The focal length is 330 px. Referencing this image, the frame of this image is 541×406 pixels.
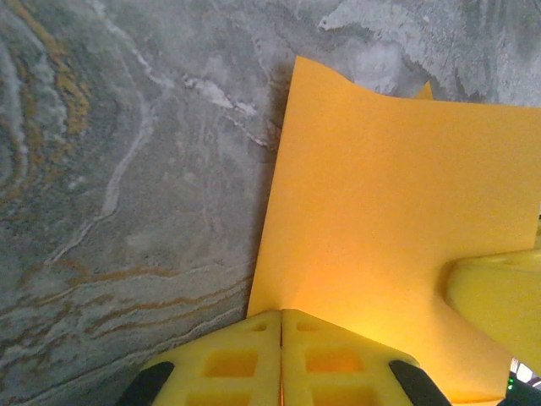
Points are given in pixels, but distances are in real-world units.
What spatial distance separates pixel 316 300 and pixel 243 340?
3.0cm

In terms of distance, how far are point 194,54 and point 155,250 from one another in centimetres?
3.8

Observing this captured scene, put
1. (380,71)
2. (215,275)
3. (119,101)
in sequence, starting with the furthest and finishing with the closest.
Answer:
1. (380,71)
2. (215,275)
3. (119,101)

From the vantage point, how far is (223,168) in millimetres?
71

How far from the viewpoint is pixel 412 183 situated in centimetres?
10.1

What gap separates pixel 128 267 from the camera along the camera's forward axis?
0.06m

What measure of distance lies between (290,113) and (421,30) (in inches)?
2.57

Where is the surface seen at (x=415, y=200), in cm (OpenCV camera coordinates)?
(4.4, -0.1, 10.2)

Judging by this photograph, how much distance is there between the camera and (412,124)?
9.8 cm

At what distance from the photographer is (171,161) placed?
0.206 feet

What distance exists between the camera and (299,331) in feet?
0.25

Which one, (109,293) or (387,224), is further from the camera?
(387,224)

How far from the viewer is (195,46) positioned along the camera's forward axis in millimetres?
61

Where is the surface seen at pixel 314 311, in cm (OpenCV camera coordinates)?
(1.2, 3.1, 9.6)

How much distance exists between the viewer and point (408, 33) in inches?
4.08

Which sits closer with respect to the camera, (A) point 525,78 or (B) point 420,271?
(B) point 420,271

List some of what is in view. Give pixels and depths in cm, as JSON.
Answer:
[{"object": "thin orange-yellow paper sheet", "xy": [380, 211], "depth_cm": 9.9}]

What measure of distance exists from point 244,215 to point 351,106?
0.04m
